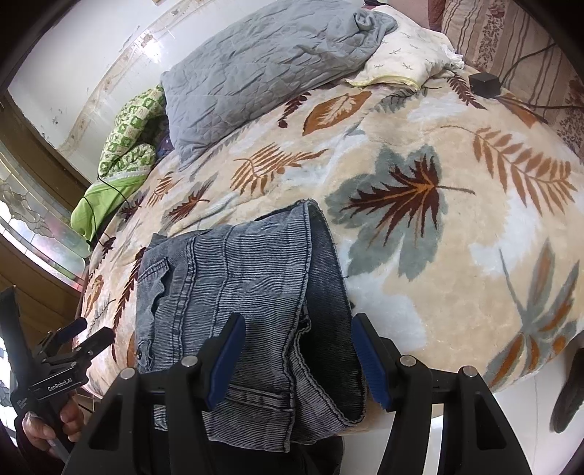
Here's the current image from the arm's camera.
Prompt: How far away from the viewer does point (x=399, y=162) sit?
[A] 4.6 inches
[B] 8.2 inches
Response: [B]

Prompt: How distant is point (x=324, y=287) from point (x=204, y=204)?
[A] 21.0 inches
[B] 10.8 inches
[C] 40.8 inches
Response: [B]

Prompt: Depth of point (x=204, y=204) from the viewer?
[A] 8.3 inches
[B] 13.7 inches
Response: [B]

Prompt: In this picture, how far from the camera is point (x=477, y=224)?
[A] 1.3 inches
[B] 5.6 inches
[C] 3.5 inches
[D] 2.1 inches
Response: [B]

Prompt: Is point (x=385, y=313) less than 8 inches out from the lens?
[A] No
[B] Yes
Response: [B]

Prompt: Which is closer to where the photo was taken from, point (x=324, y=287) or point (x=357, y=148)?
[A] point (x=324, y=287)
[B] point (x=357, y=148)
Response: [A]

